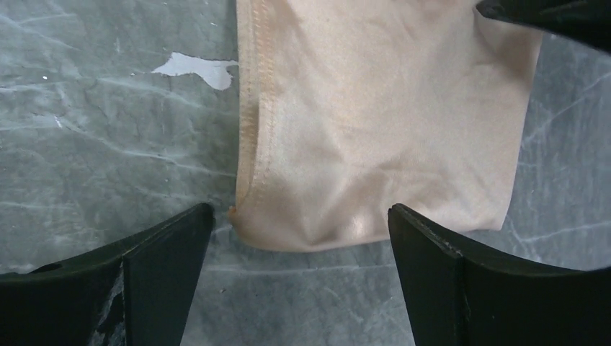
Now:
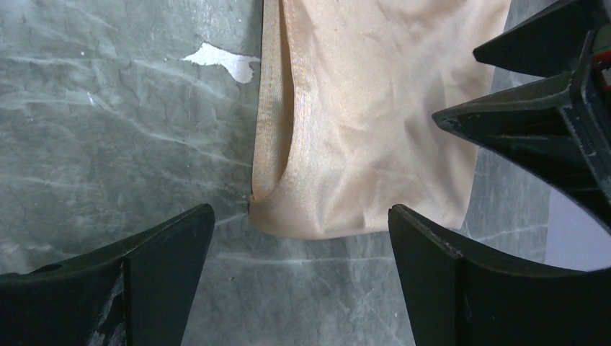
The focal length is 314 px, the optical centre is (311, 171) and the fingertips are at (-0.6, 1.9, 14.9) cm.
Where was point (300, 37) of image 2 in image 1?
[271, 35]
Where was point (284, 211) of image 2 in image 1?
[261, 225]
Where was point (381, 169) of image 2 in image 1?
[392, 170]
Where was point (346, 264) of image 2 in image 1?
[356, 273]
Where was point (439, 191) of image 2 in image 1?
[470, 189]
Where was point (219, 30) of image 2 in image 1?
[190, 37]
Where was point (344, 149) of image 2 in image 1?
[343, 151]
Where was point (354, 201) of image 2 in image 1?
[355, 207]
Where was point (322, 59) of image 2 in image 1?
[311, 55]
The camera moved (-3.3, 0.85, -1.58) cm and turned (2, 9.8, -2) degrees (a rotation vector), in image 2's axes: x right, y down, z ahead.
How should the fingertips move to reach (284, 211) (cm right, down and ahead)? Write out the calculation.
In image 1: (261, 225)
Lens distortion: small
With the camera's turn undone = (261, 225) rotated by (-2, -9.8, 2) degrees = (201, 236)
Parallax in x = 201 - 284 = -83 px
Pixels from centre = 201 - 311 = -110 px
Depth = (focal length × move right - pixels from centre × move ahead) / parallax = (314 × (-3.3) - (-110) × (-1.58)) / (-83) = (-1036.2 - 173.8) / (-83) = -1210 / (-83) = 14.6 cm
Right of the camera = (x - centre x) × depth / focal length = (284 - 311) × 14.6 / 314 = -1.3 cm
Down from the camera = (y - centre y) × depth / focal length = (211 - 171) × 14.6 / 314 = 1.9 cm
Offset = (right, down, depth) - fingertips = (-1.3, 1.9, 14.6) - (-0.6, 1.9, 14.9) = (-0.7, 0.0, -0.3) cm
Between the fingers? yes
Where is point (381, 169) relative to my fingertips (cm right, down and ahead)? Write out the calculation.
In image 1: (392, 170)
Lens distortion: small
With the camera's turn undone = (392, 170) rotated by (-2, -9.8, 2) degrees = (336, 183)
Parallax in x = 336 - 381 = -45 px
Pixels from centre = 336 - 311 = 25 px
Depth = (focal length × move right - pixels from centre × move ahead) / parallax = (314 × (-3.3) - 25 × (-1.58)) / (-45) = (-1036.2 - (-39.5)) / (-45) = -996.7 / (-45) = 22.1 cm
Right of the camera = (x - centre x) × depth / focal length = (381 - 311) × 22.1 / 314 = 4.9 cm
Down from the camera = (y - centre y) × depth / focal length = (169 - 171) × 22.1 / 314 = -0.1 cm
Offset = (right, down, depth) - fingertips = (4.9, -0.1, 22.1) - (-0.6, 1.9, 14.9) = (5.5, -2.0, 7.2) cm
Between the fingers? no
